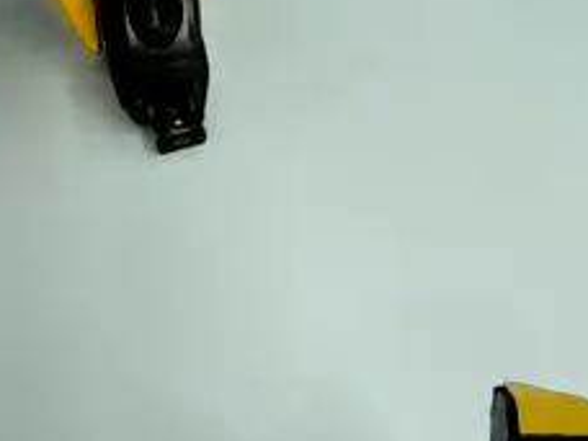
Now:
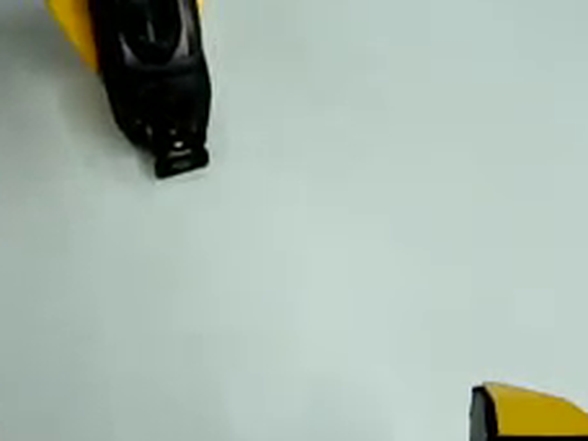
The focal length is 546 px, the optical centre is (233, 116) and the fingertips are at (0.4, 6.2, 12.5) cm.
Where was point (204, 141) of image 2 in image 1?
[202, 120]
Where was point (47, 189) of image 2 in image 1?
[48, 168]
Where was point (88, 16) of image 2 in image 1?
out of view
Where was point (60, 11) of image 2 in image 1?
out of view
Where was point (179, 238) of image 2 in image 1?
[176, 218]
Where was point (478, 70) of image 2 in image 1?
[464, 60]
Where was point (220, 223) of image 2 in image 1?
[216, 204]
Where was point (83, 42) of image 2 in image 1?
[85, 23]
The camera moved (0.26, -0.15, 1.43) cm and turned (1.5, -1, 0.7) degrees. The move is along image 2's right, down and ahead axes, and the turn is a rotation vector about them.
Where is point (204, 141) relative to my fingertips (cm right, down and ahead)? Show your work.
Same point in image 1: (202, 120)
Lens distortion: small
With the camera's turn undone = (202, 120) rotated by (-1.5, 1, -0.7) degrees = (212, 135)
Shift in x = 212 - 204 = 8 px, too small to triangulate
Estimated depth ≈ 24.0 cm
Right of the camera = (x - centre x) × depth / focal length = (204 - 233) × 24.0 / 546 = -1.3 cm
Down from the camera = (y - centre y) × depth / focal length = (141 - 116) × 24.0 / 546 = 1.1 cm
Offset = (right, down, depth) - fingertips = (-1.3, 1.1, 24.0) - (0.4, 6.2, 12.5) = (-1.7, -5.1, 11.5) cm
Would the fingertips close on that exact spot? no
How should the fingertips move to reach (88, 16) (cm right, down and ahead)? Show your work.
Same point in image 1: out of view, so can't triangulate
Estimated depth ≈ 26.1 cm
Right of the camera ≈ -7.1 cm
Down from the camera ≈ -5.0 cm
Offset = (right, down, depth) - fingertips = (-7.1, -5.0, 26.1) - (0.4, 6.2, 12.5) = (-7.5, -11.2, 13.6) cm
Would the fingertips close on that exact spot? no
